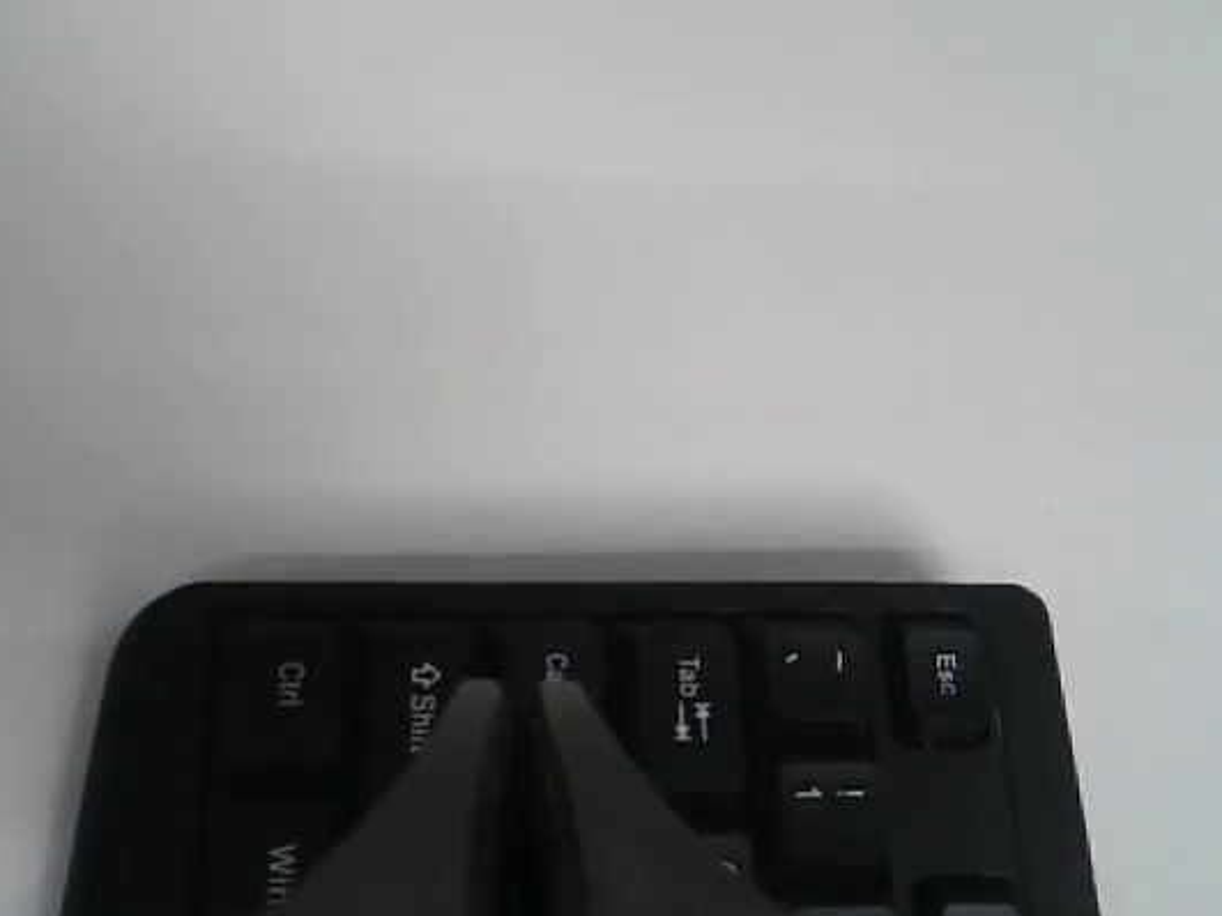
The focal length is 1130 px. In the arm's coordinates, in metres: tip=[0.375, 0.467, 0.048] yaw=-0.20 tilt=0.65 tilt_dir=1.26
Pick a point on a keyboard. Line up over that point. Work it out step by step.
Keyboard: at (857, 742)
Where the gripper would land: (474, 830)
Offset right in the picture: about 0.053 m
Offset up in the picture: about 0.013 m
Picture right, in the arm's axes = (cos(yaw), sin(yaw)) = (cos(-0.20), sin(-0.20)) = (0.980, -0.199)
Picture up, in the arm's axes = (-sin(yaw), cos(yaw)) = (0.199, 0.980)
Move = offset right * picture right + offset up * picture up = 0.053 * (0.980, -0.199) + 0.013 * (0.199, 0.980) = (0.055, 0.002) m
Target = tip + move = (0.375, 0.467) + (0.055, 0.002) = (0.430, 0.469) m
Distance to move = sqrt(0.055^2 + 0.002^2) = 0.055 m
Lined up to begin with (within 0.02 m)? 0.055 >= 0.02, so no
